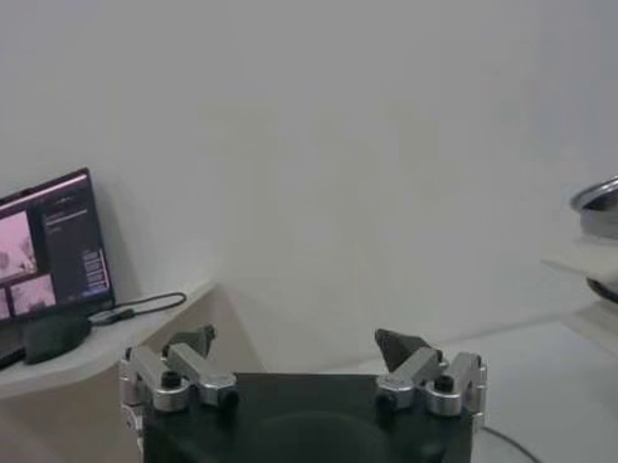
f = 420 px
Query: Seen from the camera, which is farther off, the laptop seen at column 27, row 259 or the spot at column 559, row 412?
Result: From the camera's viewpoint, the farther of the laptop seen at column 27, row 259 and the spot at column 559, row 412 is the laptop seen at column 27, row 259.
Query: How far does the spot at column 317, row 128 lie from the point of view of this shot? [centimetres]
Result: From the lens, the spot at column 317, row 128 is about 66.9 centimeters away.
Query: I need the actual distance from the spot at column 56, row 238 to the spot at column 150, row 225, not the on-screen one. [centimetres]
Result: A string stretched from the spot at column 56, row 238 to the spot at column 150, row 225 would measure 18.0 centimeters.
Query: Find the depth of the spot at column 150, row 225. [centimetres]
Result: The spot at column 150, row 225 is at a depth of 72.9 centimeters.
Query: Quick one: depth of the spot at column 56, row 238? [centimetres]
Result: The range from the camera to the spot at column 56, row 238 is 72.6 centimeters.
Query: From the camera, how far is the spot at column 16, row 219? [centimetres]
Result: The camera is separated from the spot at column 16, row 219 by 74.3 centimeters.
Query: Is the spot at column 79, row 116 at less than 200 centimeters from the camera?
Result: yes
